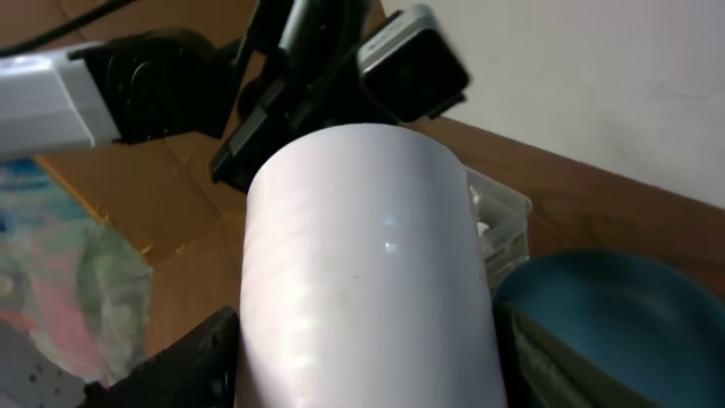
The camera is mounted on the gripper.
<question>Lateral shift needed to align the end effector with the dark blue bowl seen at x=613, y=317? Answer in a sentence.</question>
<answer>Laterally, the dark blue bowl seen at x=613, y=317 lies away from the gripper tips by 267 millimeters to the right.</answer>
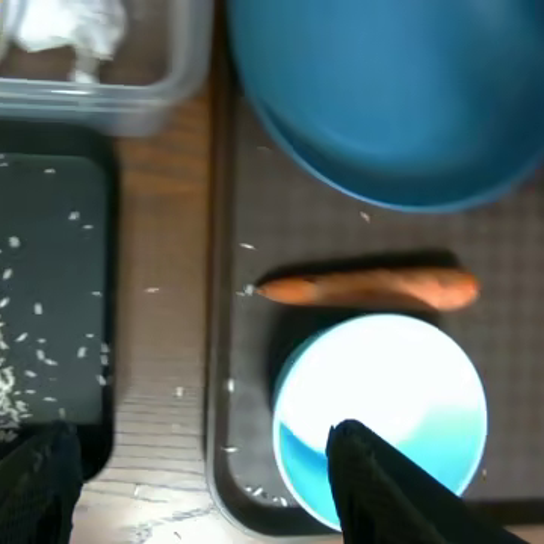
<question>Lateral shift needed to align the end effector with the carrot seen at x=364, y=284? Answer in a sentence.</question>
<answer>Laterally, the carrot seen at x=364, y=284 lies away from the gripper tips by 96 millimeters to the right.</answer>
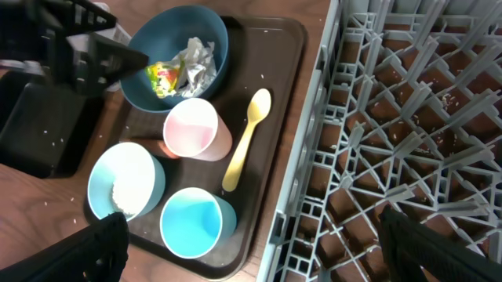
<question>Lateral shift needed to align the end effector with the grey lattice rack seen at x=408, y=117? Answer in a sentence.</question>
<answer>Laterally, the grey lattice rack seen at x=408, y=117 lies away from the gripper tips by 196 millimeters to the right.</answer>
